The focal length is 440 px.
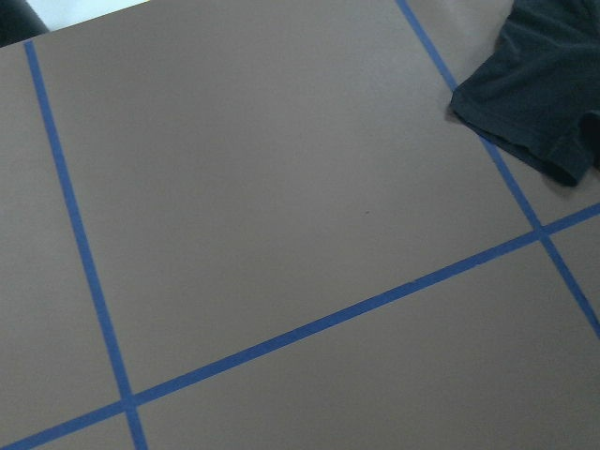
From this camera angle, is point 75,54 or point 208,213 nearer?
point 208,213

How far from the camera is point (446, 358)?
0.389 meters

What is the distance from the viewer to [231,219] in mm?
431

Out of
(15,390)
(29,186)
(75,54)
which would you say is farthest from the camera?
(75,54)

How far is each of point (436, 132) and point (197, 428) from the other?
367 millimetres

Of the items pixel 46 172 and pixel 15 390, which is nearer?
pixel 15 390

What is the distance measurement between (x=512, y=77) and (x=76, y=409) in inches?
21.30

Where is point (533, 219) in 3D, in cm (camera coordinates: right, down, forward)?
(22.8, -0.8, 42.7)

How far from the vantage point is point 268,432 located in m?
0.373

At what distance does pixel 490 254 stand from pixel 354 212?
135 millimetres

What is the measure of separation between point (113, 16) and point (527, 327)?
55.4 cm

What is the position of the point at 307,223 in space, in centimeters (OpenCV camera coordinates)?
(0.6, -0.4, 42.9)

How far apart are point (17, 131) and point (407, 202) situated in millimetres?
417

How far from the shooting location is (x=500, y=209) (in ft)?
1.412

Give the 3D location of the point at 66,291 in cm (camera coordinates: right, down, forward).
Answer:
(-22.2, 6.0, 41.2)

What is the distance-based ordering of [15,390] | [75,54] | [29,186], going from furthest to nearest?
1. [75,54]
2. [29,186]
3. [15,390]

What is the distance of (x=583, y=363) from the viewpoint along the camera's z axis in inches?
15.18

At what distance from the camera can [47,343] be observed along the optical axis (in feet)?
1.306

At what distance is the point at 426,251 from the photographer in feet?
1.373

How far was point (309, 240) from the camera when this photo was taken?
0.423 meters

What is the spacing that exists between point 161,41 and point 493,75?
371 millimetres

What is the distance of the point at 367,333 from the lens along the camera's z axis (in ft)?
1.300

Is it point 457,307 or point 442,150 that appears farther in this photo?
point 442,150
